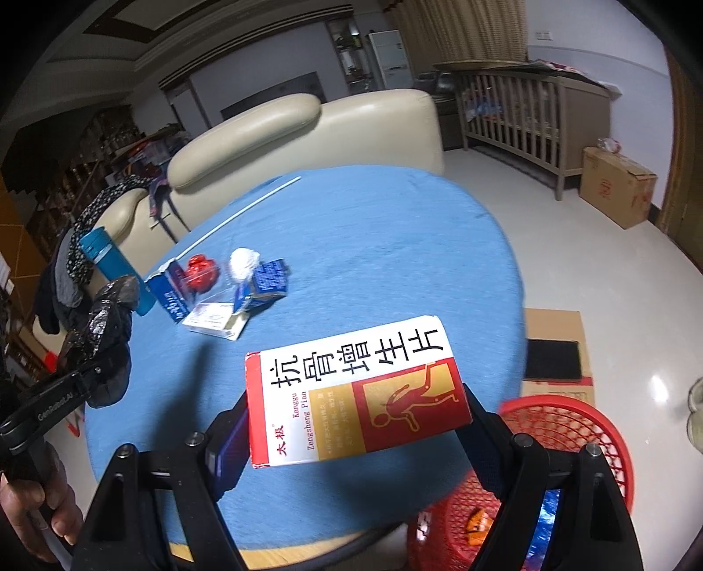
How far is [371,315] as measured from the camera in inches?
11.17

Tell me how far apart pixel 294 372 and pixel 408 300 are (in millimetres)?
204

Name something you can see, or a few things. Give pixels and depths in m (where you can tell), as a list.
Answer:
- flat white box (215,320): 0.325 m
- white paper wad (244,261): 0.371 m
- red mesh basket (567,434)
- blue packet (268,281): 0.340 m
- cardboard sheet (556,323): 0.382 m

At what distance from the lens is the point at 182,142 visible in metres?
2.831

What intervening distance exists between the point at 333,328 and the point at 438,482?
7.19 inches

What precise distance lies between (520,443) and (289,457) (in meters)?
0.077

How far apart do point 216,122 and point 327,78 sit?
1926 mm

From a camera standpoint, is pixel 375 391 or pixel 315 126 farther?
pixel 315 126

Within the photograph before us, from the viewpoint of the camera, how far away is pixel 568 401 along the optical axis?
7.86 inches

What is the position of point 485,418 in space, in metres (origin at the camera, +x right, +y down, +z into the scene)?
(0.045, 0.038, 0.082)

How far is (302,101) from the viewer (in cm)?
59.3

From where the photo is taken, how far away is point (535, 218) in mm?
1249

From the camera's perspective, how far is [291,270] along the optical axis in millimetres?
380

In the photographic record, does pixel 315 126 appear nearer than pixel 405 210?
No

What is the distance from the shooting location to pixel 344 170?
0.638 m

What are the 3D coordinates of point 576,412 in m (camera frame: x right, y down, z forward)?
(0.226, 0.105, 0.194)

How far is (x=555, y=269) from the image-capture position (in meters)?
0.988

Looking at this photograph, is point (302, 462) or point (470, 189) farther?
point (470, 189)
